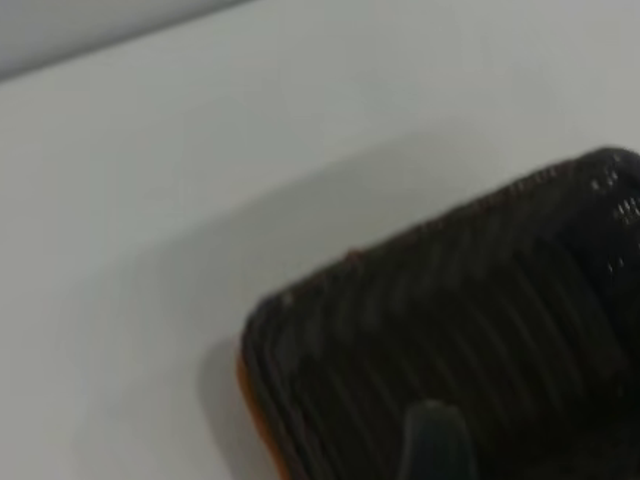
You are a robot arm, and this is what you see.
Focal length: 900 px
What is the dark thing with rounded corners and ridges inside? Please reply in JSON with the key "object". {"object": "tray-like container"}
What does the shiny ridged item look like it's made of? Probably plastic
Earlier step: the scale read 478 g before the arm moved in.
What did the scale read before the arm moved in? The scale read 478 g.
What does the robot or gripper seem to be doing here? It seems to be reaching toward a container on a white surface, though the exact task isn't clear.
So which is further, the spot at (633, 88) or the spot near (515, 350)? Answer in a sentence. The spot at (633, 88) sits farther back.
Along the viewing direction, how far away is the spot at (331, 288)? Tell me briefly. Maybe 552 millimetres.
